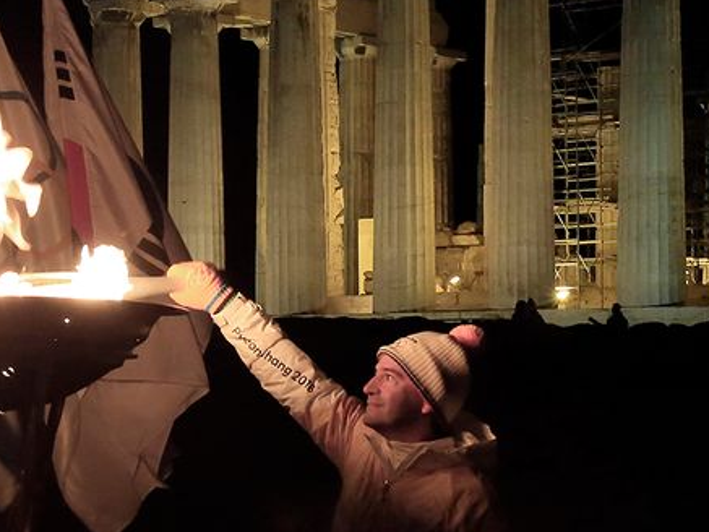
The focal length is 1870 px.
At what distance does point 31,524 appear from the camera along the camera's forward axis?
307 inches

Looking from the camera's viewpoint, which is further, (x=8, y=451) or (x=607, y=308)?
(x=607, y=308)

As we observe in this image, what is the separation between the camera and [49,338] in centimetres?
733

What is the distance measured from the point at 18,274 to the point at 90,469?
137 centimetres

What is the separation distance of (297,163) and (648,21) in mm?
10736

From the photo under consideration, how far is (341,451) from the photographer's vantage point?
293 inches

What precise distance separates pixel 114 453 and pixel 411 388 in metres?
2.25

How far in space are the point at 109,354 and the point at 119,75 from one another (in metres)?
44.0

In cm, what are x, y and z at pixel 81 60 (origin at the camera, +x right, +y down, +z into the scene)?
(-141, -106, 959)

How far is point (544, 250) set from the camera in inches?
1714

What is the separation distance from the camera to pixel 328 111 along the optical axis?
50820mm

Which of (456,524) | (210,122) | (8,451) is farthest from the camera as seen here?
(210,122)

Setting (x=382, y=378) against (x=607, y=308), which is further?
(x=607, y=308)

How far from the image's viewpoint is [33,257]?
362 inches

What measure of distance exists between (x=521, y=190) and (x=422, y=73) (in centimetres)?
448

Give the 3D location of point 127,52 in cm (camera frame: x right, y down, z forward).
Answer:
(-627, -589, 5133)

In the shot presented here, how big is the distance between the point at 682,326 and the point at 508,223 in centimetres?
1173

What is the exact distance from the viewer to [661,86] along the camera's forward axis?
41569mm

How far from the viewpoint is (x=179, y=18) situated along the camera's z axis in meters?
50.8

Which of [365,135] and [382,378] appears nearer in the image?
[382,378]

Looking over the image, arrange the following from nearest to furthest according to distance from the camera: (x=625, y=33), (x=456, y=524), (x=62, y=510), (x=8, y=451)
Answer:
(x=456, y=524)
(x=8, y=451)
(x=62, y=510)
(x=625, y=33)

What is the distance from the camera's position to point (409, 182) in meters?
45.9

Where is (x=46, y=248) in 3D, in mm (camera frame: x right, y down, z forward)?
(-1526, -84, 9202)
